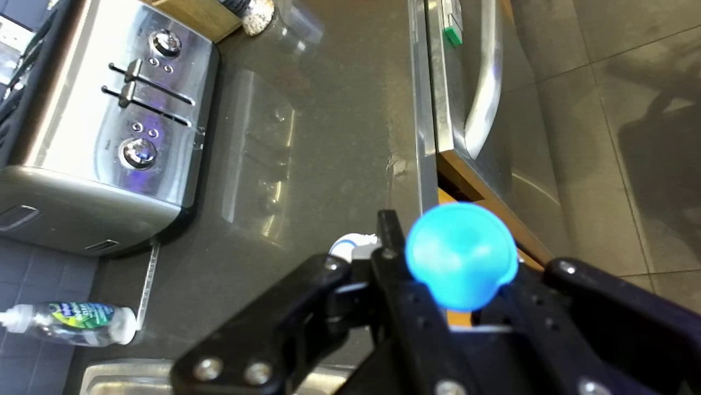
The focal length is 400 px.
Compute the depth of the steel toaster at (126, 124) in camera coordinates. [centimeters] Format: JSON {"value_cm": 47.0}
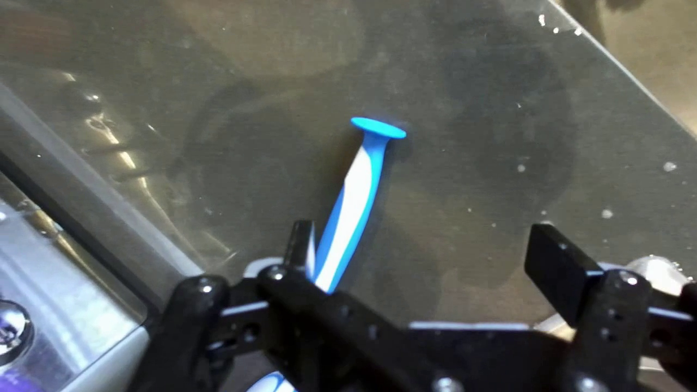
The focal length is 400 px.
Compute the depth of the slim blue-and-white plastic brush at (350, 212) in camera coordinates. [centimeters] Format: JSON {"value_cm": 22.0}
